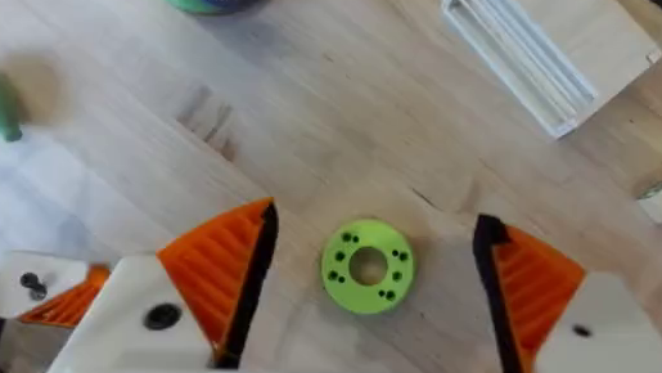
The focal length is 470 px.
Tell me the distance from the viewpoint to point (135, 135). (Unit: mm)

Around 498 mm

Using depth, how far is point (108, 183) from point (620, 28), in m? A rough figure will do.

Around 0.52 m

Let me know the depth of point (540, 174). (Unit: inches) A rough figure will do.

Around 18 in

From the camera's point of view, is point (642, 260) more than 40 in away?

Nope

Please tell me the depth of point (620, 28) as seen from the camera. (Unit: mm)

Around 423 mm

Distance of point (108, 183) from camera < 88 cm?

Yep

